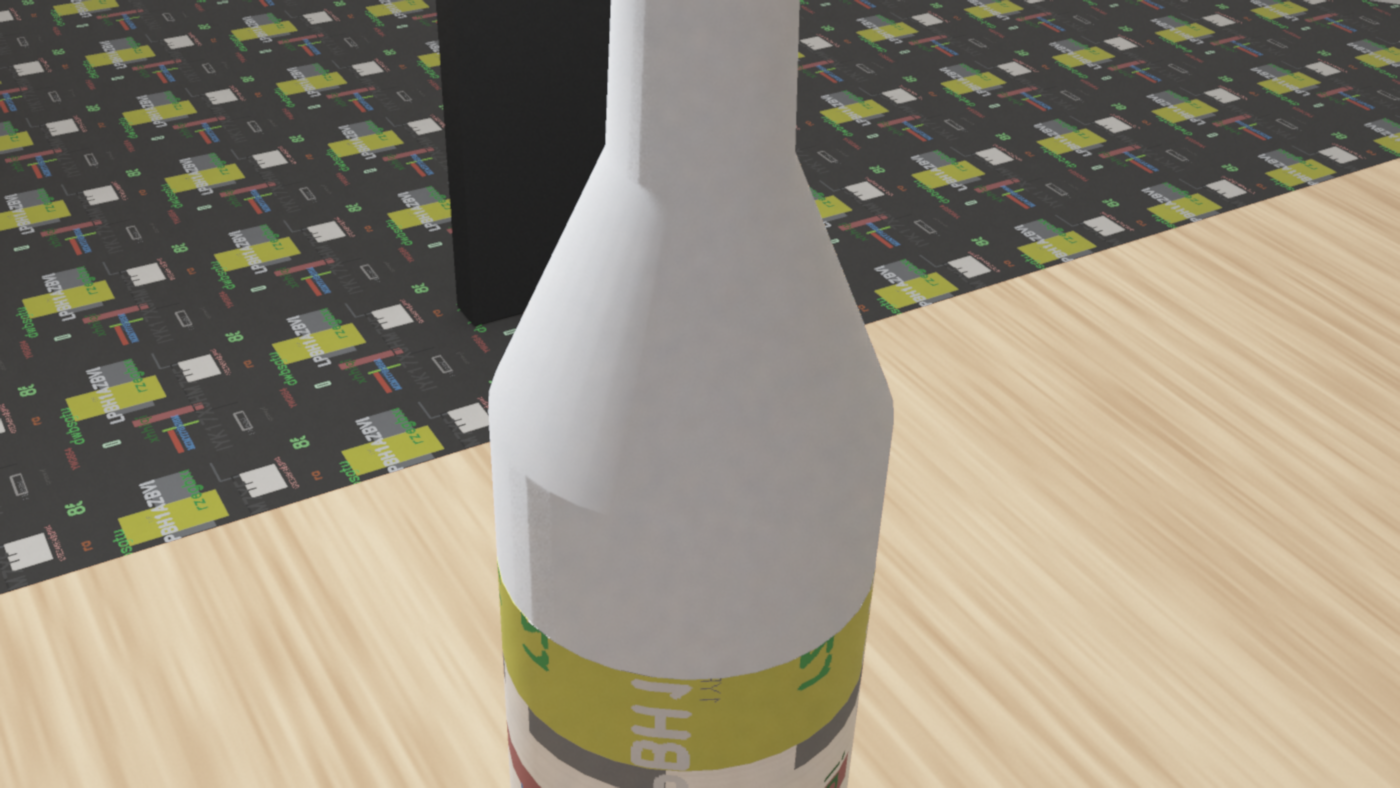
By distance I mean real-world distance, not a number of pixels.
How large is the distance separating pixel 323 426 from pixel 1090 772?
4.334 ft

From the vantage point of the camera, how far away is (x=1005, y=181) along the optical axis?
86.10 inches

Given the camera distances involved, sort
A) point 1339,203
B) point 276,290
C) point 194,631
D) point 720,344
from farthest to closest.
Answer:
point 276,290 → point 1339,203 → point 194,631 → point 720,344

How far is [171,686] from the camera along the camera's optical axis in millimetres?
478

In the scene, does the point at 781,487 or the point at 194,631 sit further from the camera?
the point at 194,631

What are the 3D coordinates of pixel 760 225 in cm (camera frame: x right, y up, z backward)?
(1.0, 2.7, -25.3)

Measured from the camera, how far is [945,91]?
2429mm

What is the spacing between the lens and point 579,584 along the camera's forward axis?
0.275 meters

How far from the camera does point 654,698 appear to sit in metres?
0.285

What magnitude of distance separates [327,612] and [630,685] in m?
0.248

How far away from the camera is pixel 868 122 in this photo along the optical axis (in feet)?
7.641

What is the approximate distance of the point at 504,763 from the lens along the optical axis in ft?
1.501

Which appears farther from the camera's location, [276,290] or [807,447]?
[276,290]

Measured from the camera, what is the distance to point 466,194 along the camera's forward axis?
5.691 ft

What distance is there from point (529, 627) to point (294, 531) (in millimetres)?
268

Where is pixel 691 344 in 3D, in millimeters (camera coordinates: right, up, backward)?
(-1, 8, -254)

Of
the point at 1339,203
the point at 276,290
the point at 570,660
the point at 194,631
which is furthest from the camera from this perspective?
the point at 276,290

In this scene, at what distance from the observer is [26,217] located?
2.019 m

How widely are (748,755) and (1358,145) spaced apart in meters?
2.285

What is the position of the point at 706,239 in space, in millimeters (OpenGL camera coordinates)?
(1, 25, -251)

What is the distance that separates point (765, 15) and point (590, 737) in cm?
14.1

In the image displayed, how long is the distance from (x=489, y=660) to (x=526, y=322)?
23.6 cm

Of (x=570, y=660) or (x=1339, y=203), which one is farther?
(x=1339, y=203)
